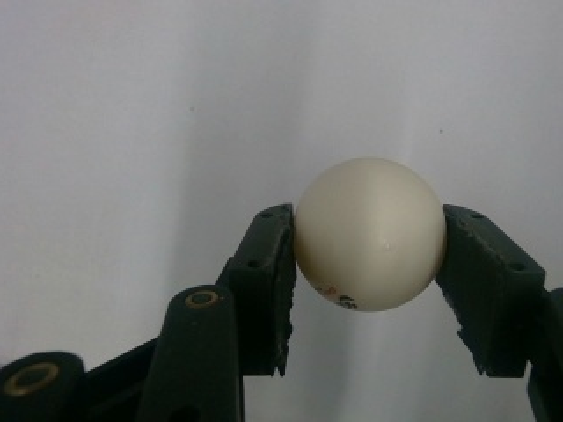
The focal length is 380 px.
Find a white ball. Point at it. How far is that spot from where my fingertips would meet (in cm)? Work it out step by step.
Where the fingertips would meet: at (366, 236), depth ≈ 11.4 cm
White ball: at (370, 234), depth ≈ 7.6 cm
Ahead = object depth - fingertip depth = 7.6 - 11.4 = -3.8 cm
Right of the fingertips ≈ -0.2 cm
Down from the fingertips ≈ -0.3 cm
Total distance = √(ahead² + right² + down²) = √((-3.8)² + (-0.2)² + (-0.3)²) = 3.8 cm
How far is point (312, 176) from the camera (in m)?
0.191
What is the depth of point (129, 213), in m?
0.206
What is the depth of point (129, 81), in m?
0.206
